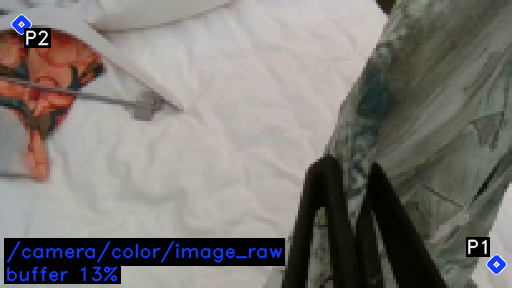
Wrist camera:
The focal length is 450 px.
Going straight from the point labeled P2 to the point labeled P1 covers 83.9 cm.
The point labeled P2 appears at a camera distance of 78.8 cm.
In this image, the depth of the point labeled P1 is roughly 62.6 cm.
